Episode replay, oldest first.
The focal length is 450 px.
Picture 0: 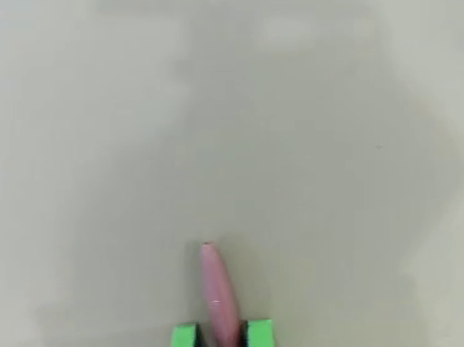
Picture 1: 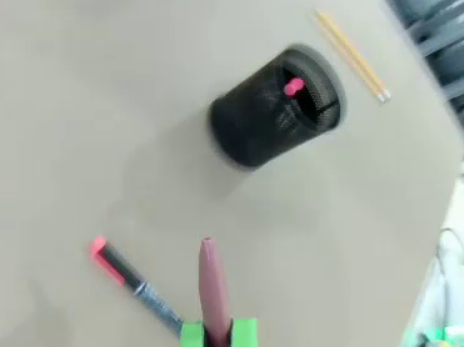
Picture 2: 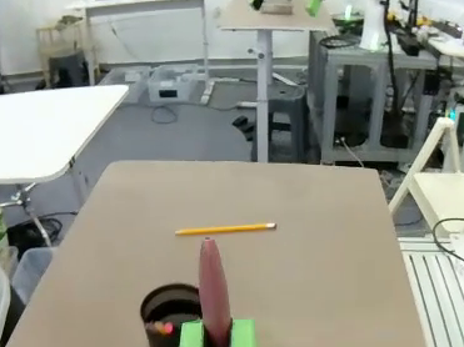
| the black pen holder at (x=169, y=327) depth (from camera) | 48.0 centimeters |
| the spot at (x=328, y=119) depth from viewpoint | 257.9 centimeters |
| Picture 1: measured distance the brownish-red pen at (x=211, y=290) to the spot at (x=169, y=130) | 28.1 centimeters |
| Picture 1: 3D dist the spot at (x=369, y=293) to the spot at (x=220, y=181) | 23.8 centimeters |
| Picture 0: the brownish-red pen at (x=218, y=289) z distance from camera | 14.4 centimeters |
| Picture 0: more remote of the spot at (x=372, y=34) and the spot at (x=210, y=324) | The spot at (x=210, y=324) |
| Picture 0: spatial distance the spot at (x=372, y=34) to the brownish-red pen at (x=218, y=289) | 9.3 centimeters |
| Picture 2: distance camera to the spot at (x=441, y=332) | 74.4 centimeters |
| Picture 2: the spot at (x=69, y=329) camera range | 60.5 centimeters |
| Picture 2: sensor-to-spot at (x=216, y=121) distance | 348.7 centimeters |
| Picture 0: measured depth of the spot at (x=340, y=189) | 13.9 centimeters |
